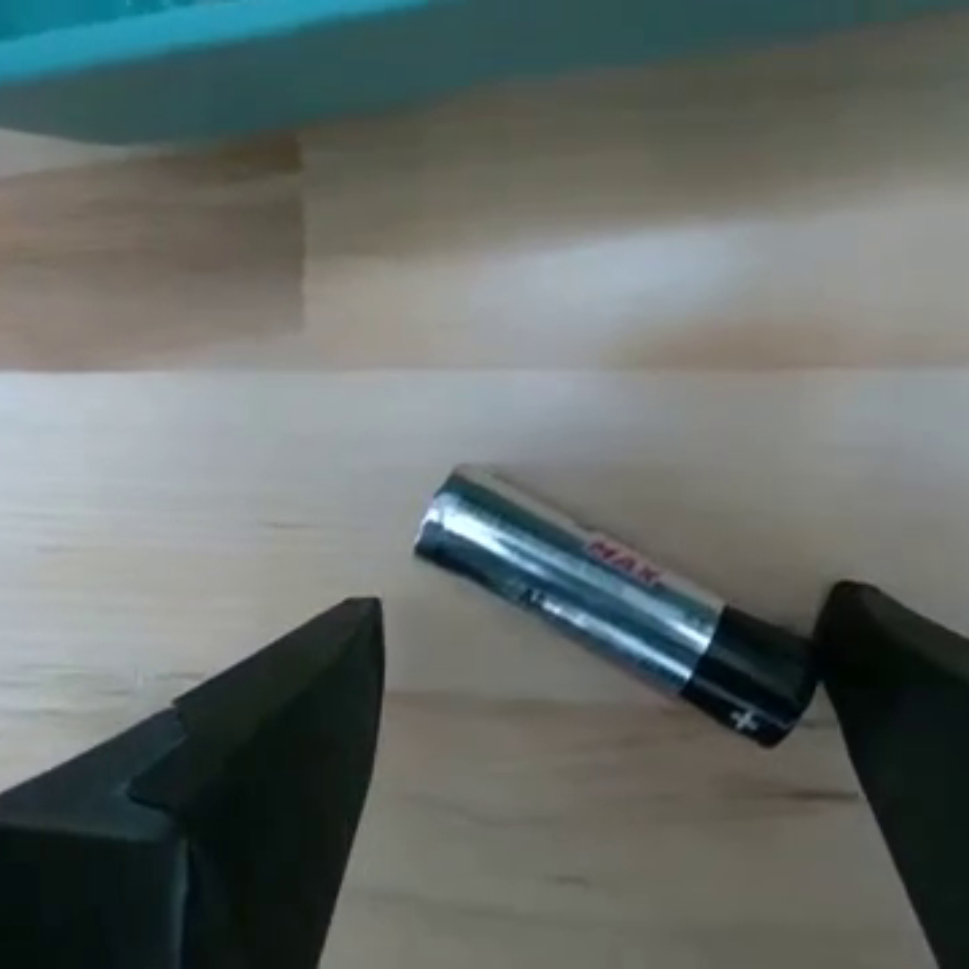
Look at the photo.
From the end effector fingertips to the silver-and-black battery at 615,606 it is 11 millimeters.
